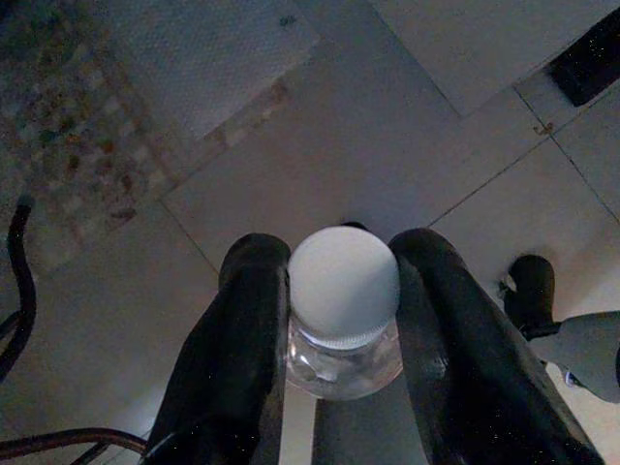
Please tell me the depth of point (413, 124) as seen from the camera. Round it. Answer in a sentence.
Point (413, 124) has a depth from the camera of 24 in.
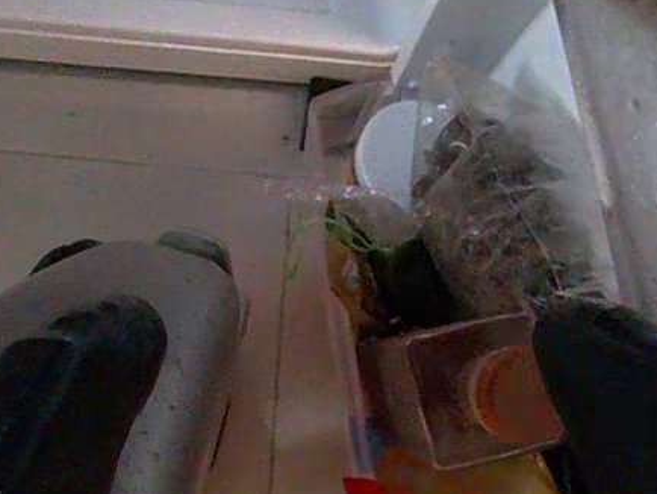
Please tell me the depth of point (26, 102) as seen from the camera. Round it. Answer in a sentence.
Point (26, 102) has a depth from the camera of 22 in.
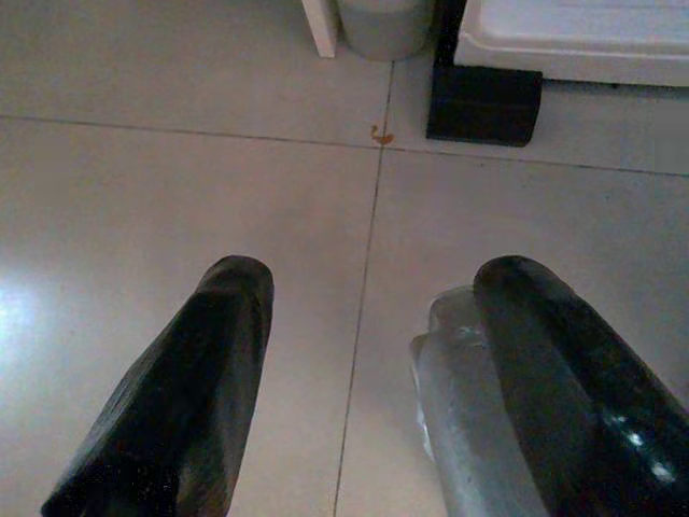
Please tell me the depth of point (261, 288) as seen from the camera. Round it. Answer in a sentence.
Point (261, 288) has a depth from the camera of 3 in.
